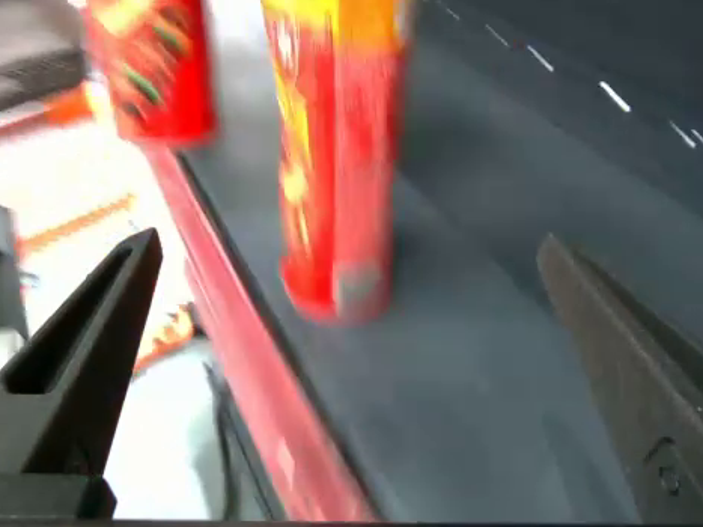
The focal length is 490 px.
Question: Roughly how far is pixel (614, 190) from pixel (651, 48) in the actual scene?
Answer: 10.0 cm

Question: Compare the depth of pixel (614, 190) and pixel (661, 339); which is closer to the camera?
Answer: Pixel (661, 339).

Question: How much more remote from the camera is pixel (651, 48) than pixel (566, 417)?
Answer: It's 8.1 cm farther away.

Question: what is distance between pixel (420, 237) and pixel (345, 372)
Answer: Roughly 12.1 cm in a straight line.

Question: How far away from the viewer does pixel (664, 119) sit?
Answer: Approximately 35.6 cm.

